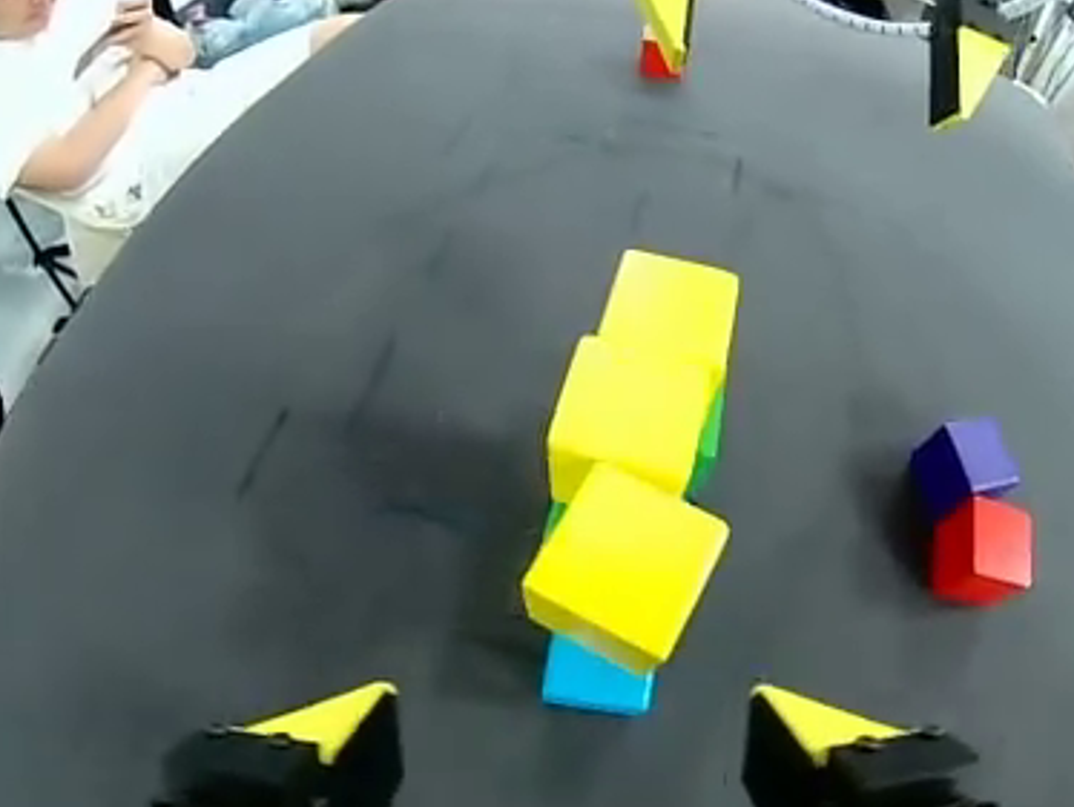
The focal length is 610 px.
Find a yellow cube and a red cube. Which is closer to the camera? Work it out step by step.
Yellow cube: pixel (615, 584), depth ~ 11.1 cm
Red cube: pixel (986, 535), depth ~ 18.0 cm
Compare the depths: 11.1 < 18.0
Closer: yellow cube
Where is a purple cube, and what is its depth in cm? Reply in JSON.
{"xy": [960, 463], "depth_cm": 19.3}
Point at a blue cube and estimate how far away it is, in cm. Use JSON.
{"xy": [578, 679], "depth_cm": 15.9}
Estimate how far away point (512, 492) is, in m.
0.216
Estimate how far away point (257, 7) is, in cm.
127.8
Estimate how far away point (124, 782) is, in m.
0.158
